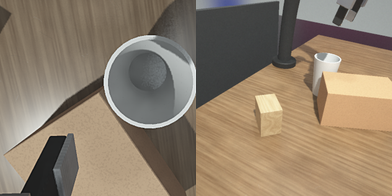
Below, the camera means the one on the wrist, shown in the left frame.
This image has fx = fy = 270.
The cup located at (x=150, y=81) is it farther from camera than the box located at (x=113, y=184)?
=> Yes
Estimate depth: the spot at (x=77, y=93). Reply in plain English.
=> Roughly 32.1 cm.
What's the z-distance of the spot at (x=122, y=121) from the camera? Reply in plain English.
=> Approximately 23.8 cm.
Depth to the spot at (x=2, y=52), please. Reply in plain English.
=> 32.7 cm from the camera.
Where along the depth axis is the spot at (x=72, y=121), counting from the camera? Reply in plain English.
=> Depth: 23.4 cm.
